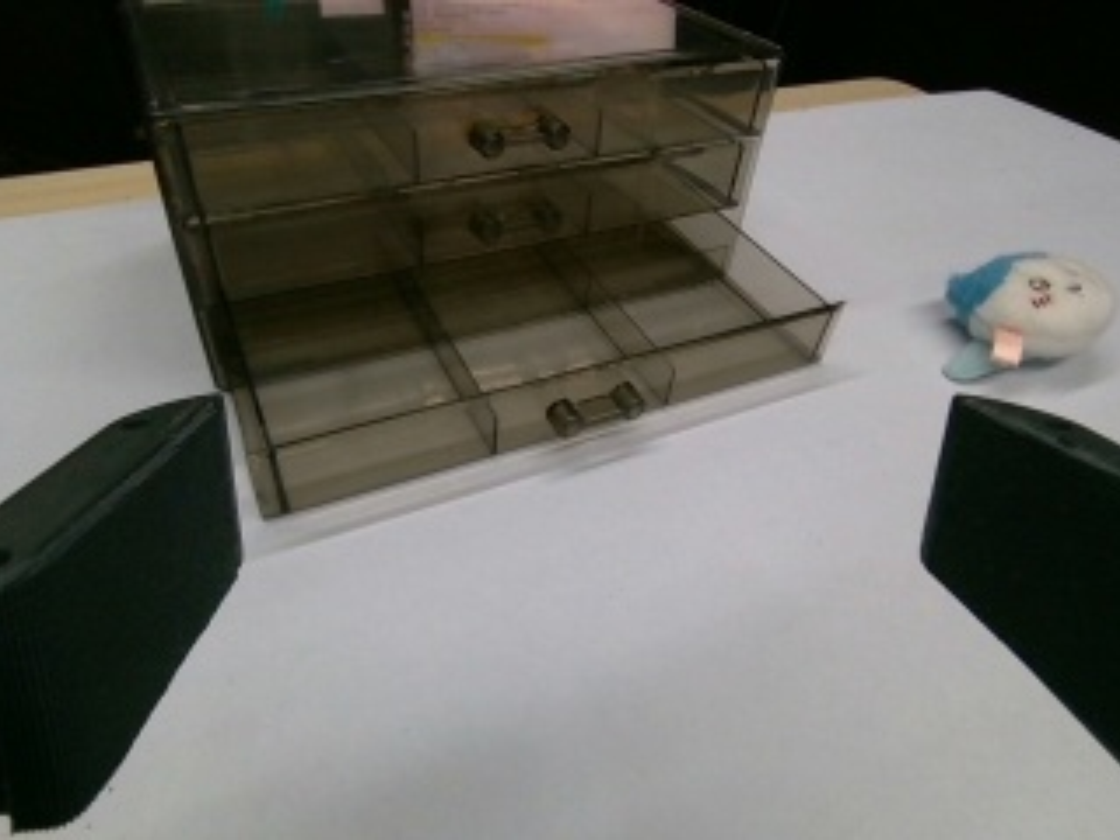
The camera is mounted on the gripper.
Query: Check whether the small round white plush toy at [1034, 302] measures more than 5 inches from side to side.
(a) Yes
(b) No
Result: (b) No
